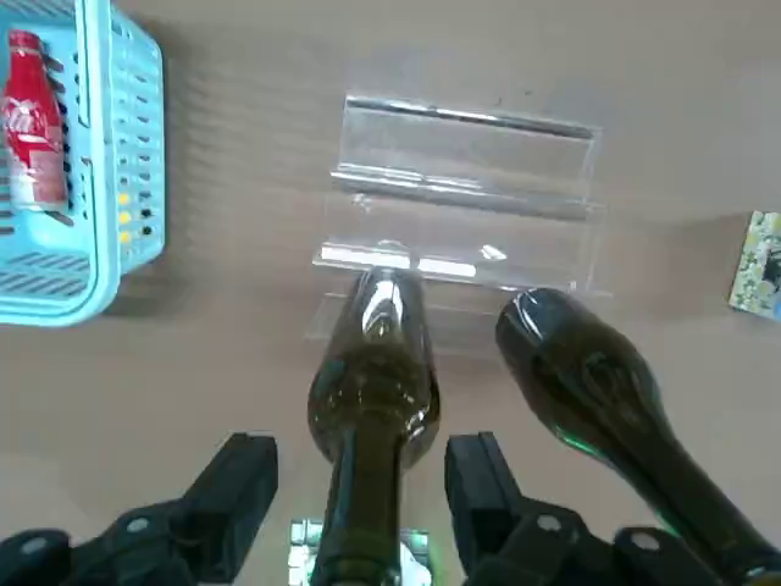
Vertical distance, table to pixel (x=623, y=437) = 35.0 cm
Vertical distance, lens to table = 57.7 cm
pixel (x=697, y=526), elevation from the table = 41.1 cm
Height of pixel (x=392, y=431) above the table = 38.8 cm
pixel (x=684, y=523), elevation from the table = 40.6 cm
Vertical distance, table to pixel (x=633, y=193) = 0.0 cm
